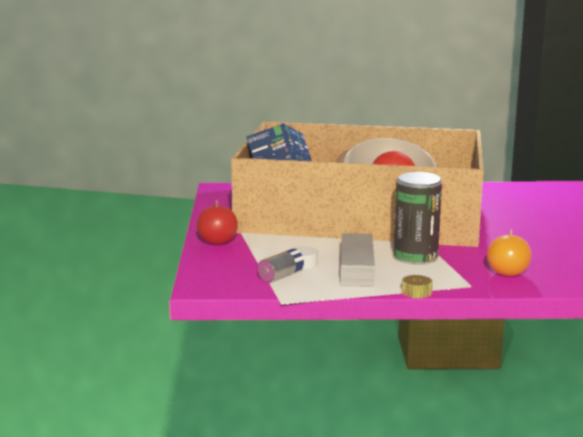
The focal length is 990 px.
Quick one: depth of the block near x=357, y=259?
1.36 m

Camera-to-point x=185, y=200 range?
4.58 m

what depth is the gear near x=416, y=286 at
1.31 m

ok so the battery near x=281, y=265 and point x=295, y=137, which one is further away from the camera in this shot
point x=295, y=137

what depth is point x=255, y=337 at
3.19 m

